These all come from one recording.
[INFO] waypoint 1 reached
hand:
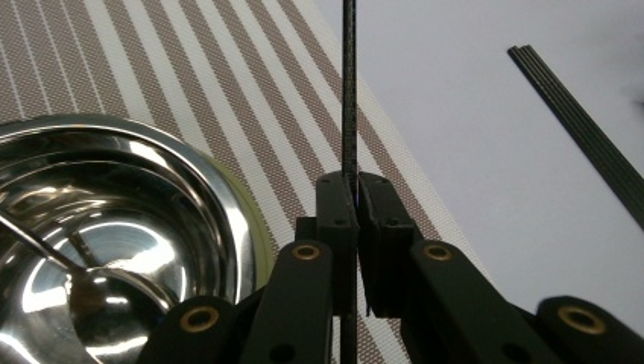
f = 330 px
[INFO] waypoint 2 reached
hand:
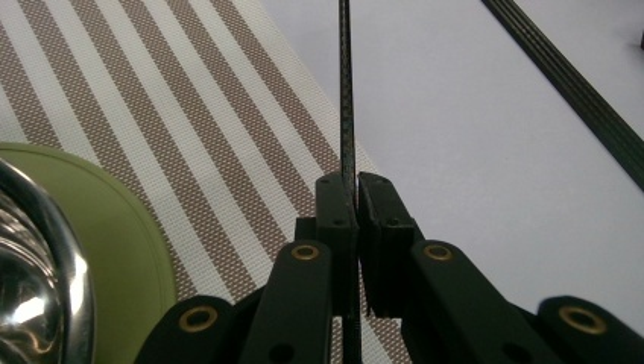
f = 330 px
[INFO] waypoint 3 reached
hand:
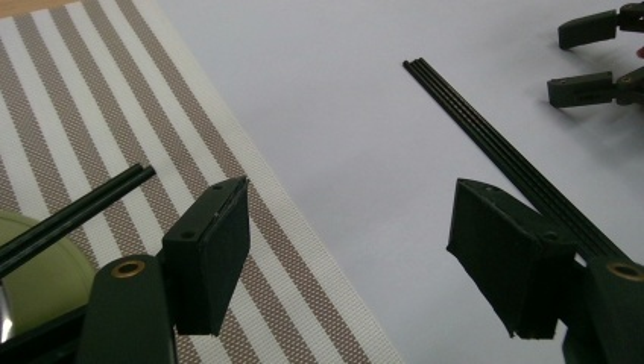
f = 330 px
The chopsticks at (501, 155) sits 23.7 cm from the camera.
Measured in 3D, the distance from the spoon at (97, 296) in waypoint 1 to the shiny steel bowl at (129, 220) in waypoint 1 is 3.8 cm.
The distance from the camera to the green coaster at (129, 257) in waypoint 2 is 13.9 cm.
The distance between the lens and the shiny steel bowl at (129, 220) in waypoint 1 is 16.4 cm.
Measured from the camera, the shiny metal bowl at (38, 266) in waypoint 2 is 12.8 cm away.
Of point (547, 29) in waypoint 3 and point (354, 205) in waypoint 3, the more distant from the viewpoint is point (547, 29) in waypoint 3.
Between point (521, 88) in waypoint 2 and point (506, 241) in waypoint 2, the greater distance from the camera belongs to point (521, 88) in waypoint 2.
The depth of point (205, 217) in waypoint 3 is 7.8 cm.
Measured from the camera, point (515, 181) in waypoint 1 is 22.9 cm away.
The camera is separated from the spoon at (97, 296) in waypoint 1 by 14.1 cm.
